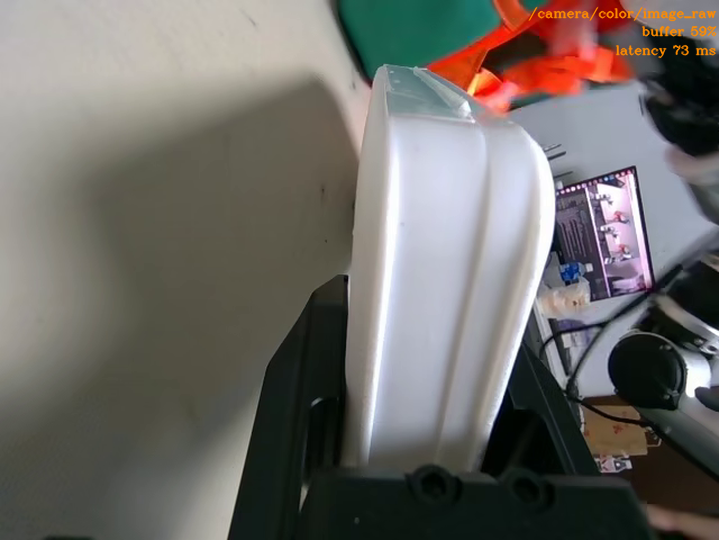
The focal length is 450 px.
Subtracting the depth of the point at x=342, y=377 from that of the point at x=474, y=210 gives -22 mm.
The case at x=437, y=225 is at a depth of 63 mm.
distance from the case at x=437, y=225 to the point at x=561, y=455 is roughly 46 mm
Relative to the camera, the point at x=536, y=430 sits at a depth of 82 mm.
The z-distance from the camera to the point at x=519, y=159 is 63 mm.
